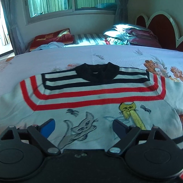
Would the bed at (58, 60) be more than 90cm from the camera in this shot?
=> Nope
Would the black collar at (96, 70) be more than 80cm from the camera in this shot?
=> Nope
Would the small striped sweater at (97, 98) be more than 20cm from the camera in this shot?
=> Yep
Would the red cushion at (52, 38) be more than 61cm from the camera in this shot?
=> Yep
